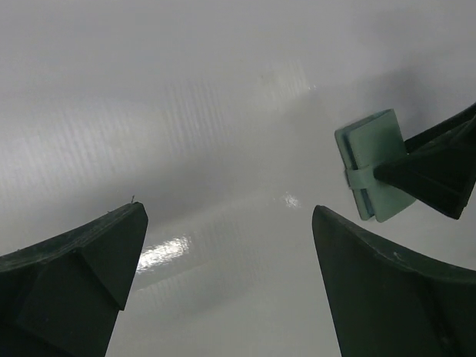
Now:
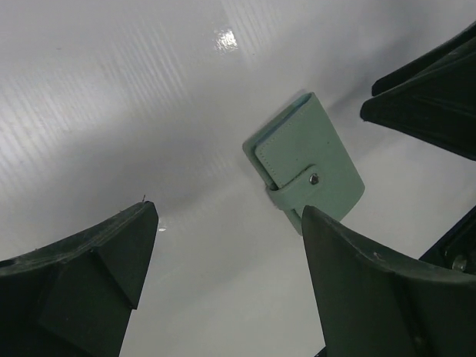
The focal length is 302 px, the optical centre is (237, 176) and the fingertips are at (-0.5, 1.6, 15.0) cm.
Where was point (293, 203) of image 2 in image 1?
[366, 184]
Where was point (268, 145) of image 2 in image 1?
[356, 134]
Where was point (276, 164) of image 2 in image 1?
[360, 149]
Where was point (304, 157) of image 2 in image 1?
[379, 150]
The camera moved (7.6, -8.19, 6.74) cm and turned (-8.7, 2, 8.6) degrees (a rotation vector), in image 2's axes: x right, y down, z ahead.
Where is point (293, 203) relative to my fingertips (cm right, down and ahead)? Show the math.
Same point in image 1: (366, 184)
Lens distortion: small
With the camera's turn undone = (366, 184) rotated by (8.7, -2, -8.6) degrees = (352, 120)
Disparity in y = 120 - 203 = -83 px
Pixels from centre = 120 - 176 = -56 px
Depth = (focal length * move down - pixels from centre * move ahead) / disparity = (302 * (-8.19) - (-56) * 6.74) / (-83) = (-2473.38 - (-377.44)) / (-83) = -2095.94 / (-83) = 25.3 cm
Right of the camera = (x - centre x) * depth / focal length = (293 - 237) * 25.3 / 302 = 4.7 cm
Down from the camera = (y - centre y) * depth / focal length = (203 - 176) * 25.3 / 302 = 2.3 cm
Offset = (right, down, depth) - fingertips = (4.7, 2.3, 25.3) - (-0.5, 1.6, 15.0) = (5.2, 0.7, 10.3) cm
If I closed now, would that point be between the fingertips? no
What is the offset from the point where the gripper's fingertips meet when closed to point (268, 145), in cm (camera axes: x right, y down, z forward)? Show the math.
Same point in image 1: (356, 134)
Lens distortion: small
With the camera's turn undone = (356, 134) rotated by (8.7, -2, -8.6) degrees = (337, 70)
Disparity in y = 70 - 145 = -75 px
Pixels from centre = 70 - 176 = -106 px
Depth = (focal length * move down - pixels from centre * move ahead) / disparity = (302 * (-8.19) - (-106) * 6.74) / (-75) = (-2473.38 - (-714.44)) / (-75) = -1758.94 / (-75) = 23.5 cm
Right of the camera = (x - centre x) * depth / focal length = (268 - 237) * 23.5 / 302 = 2.4 cm
Down from the camera = (y - centre y) * depth / focal length = (145 - 176) * 23.5 / 302 = -2.4 cm
Offset = (right, down, depth) - fingertips = (2.4, -2.4, 23.5) - (-0.5, 1.6, 15.0) = (2.9, -4.0, 8.5) cm
If I closed now, would that point be between the fingertips? no
